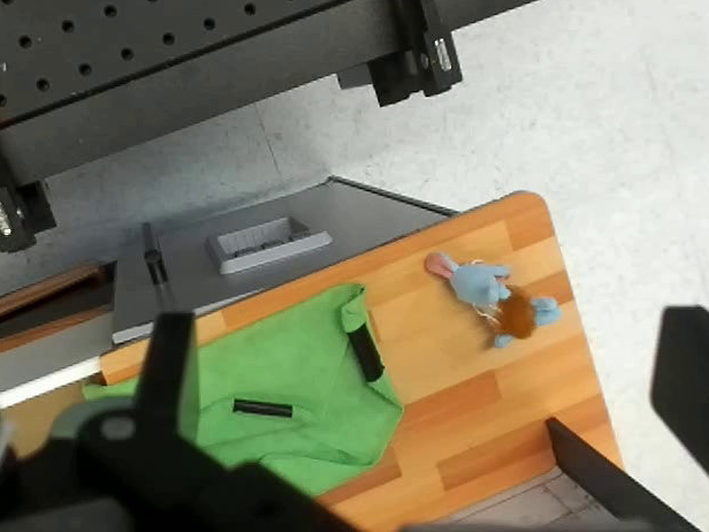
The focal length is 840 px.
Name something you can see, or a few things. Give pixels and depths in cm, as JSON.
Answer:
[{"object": "cloth", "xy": [303, 357], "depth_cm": 68.4}]

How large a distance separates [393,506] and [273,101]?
0.683 m

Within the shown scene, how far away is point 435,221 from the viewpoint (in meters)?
0.769

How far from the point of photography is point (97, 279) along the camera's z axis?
3.594 ft

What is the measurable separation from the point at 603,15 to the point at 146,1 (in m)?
0.984

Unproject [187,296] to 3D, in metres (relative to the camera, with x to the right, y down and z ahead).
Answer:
(-0.151, 0.027, 0.751)

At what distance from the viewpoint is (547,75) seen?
131.0 centimetres

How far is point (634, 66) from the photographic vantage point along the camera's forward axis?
1340mm

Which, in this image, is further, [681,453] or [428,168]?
[681,453]

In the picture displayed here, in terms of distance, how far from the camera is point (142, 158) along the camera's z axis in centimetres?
119.6

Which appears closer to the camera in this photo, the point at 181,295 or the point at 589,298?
the point at 181,295

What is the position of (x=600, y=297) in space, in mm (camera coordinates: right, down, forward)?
(392, 50, 1392)

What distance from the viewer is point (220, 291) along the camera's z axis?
73.5 centimetres

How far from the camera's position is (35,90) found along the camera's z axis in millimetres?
490

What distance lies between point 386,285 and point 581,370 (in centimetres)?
19.2

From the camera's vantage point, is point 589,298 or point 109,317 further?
point 589,298

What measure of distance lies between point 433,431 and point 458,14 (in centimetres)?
35.0

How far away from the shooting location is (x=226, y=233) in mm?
1027
